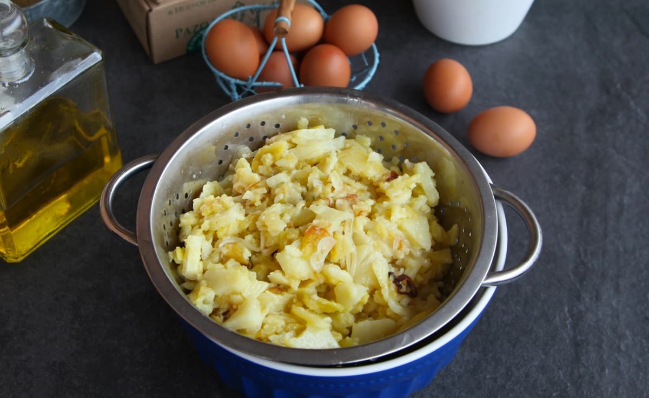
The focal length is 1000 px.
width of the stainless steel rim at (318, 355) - 22.2 cm.
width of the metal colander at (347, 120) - 18.8 cm.
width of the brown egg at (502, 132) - 4.2 cm.
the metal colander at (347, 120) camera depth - 73.2 cm.
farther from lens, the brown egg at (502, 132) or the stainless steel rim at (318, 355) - The brown egg.
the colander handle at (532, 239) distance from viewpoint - 64.3 cm.
